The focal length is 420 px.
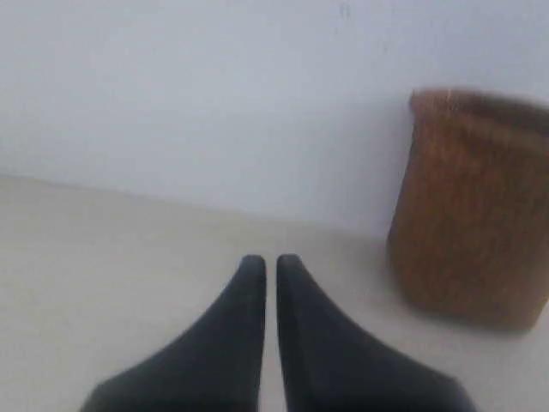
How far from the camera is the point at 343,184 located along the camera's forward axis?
68.7cm

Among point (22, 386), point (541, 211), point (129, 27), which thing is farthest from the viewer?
point (129, 27)

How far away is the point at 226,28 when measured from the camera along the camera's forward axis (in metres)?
0.61

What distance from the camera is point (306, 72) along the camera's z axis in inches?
24.62

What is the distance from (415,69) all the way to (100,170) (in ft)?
1.70

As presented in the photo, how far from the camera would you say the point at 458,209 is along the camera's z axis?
1.554 feet

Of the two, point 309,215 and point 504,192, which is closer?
point 504,192

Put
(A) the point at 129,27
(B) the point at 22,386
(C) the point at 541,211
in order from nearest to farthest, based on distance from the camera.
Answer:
(B) the point at 22,386
(C) the point at 541,211
(A) the point at 129,27

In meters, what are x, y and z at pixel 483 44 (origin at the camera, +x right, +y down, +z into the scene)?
(0.293, -0.199, 0.594)

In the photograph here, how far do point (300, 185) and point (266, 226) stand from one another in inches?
3.43

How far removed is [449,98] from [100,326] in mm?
497

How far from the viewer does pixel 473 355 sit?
19.41 inches

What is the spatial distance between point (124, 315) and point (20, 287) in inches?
4.51

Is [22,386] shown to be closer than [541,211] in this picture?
Yes

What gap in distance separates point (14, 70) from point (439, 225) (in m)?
0.65

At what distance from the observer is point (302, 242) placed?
66.5 centimetres

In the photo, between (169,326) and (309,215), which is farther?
(309,215)

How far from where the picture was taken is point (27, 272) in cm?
46.8

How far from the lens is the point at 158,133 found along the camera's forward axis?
26.59 inches

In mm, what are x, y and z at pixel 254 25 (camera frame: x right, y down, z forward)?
(-26, -231, 606)

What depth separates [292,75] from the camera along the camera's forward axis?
628mm

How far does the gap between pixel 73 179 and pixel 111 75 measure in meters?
0.19

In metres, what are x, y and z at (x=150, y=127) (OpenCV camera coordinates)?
(-0.194, -0.094, 0.673)
